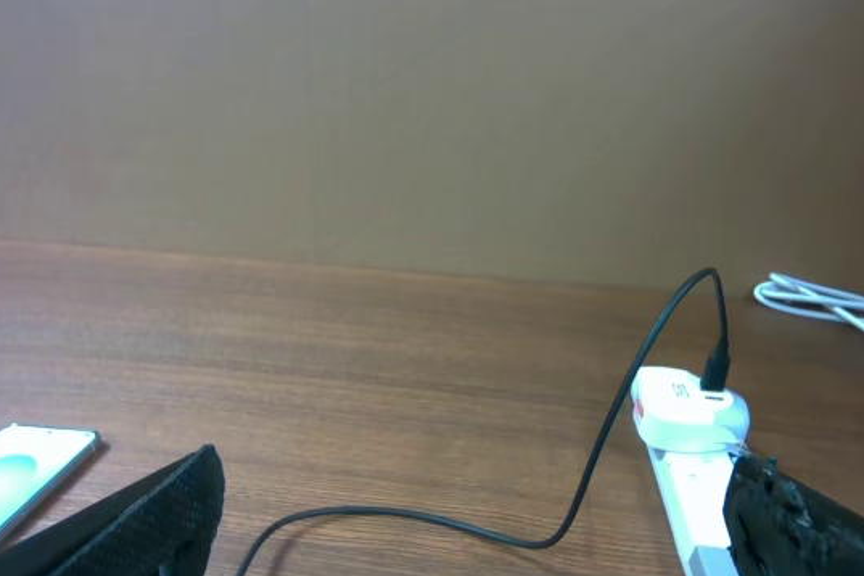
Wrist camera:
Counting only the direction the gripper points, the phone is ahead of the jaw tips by 7.0 inches.
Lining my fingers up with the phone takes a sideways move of 11.2 inches left.
